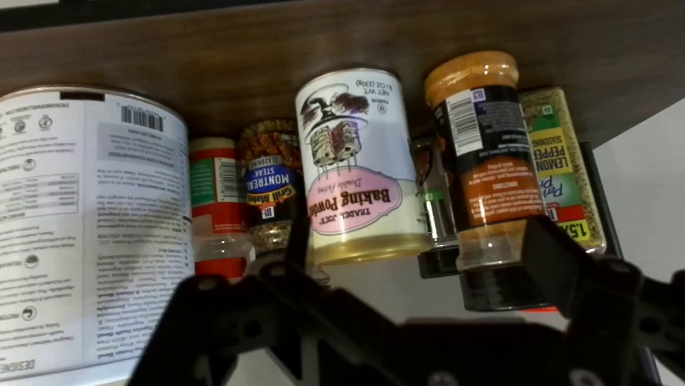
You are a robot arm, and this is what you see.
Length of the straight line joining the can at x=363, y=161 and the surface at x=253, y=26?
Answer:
8.0 centimetres.
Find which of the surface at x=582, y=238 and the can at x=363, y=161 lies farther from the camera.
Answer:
The surface at x=582, y=238.
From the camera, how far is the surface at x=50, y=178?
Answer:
18.6 centimetres.
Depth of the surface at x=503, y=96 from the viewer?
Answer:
21.3 centimetres.
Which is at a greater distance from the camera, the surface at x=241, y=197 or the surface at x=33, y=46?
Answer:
The surface at x=241, y=197.
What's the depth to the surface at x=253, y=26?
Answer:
17.4 centimetres.
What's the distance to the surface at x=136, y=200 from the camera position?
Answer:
20.4 centimetres.
